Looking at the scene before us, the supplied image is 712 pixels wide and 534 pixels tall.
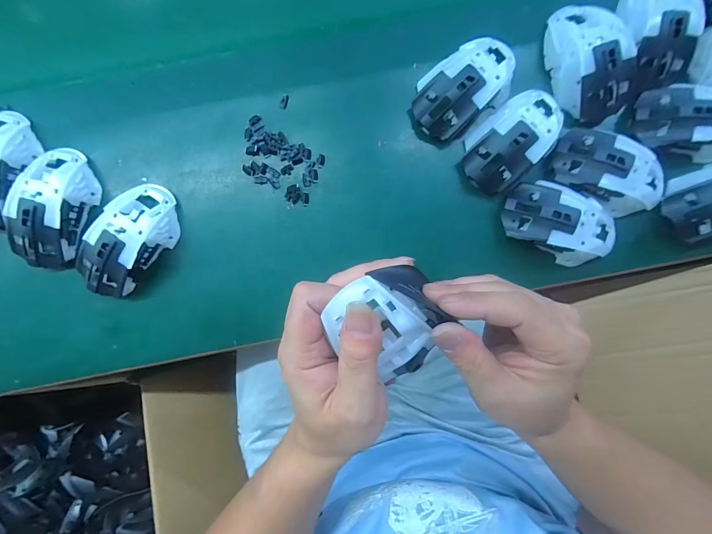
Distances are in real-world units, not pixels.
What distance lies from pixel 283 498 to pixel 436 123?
0.347 meters

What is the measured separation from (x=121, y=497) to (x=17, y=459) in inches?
6.51

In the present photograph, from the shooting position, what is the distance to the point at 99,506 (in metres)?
0.514

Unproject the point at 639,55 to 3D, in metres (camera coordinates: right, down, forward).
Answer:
(0.281, -0.210, 0.342)

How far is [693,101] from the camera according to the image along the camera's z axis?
1.104ft

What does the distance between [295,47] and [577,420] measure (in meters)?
0.426

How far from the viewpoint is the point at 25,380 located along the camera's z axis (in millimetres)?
349

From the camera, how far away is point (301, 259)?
1.160ft

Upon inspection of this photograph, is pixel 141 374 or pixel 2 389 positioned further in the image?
pixel 141 374

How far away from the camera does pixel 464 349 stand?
7.76 inches

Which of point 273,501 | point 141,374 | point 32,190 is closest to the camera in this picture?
point 273,501

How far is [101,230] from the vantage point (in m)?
0.317

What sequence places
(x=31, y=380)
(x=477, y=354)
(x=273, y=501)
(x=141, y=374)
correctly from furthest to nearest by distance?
(x=141, y=374)
(x=31, y=380)
(x=273, y=501)
(x=477, y=354)

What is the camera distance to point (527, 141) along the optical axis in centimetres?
32.3

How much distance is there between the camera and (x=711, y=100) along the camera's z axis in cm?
33.2

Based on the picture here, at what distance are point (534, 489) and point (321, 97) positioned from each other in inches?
18.50

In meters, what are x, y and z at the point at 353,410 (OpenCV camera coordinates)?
(-0.001, 0.080, 0.192)

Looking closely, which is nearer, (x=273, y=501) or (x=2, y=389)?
(x=273, y=501)

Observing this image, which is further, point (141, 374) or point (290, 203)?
point (141, 374)

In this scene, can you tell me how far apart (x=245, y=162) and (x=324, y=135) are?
8.6cm

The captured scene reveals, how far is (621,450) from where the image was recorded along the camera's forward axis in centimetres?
27.1

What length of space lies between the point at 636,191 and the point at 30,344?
24.42 inches

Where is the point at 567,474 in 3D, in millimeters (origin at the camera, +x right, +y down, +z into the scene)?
(170, 167, 278)
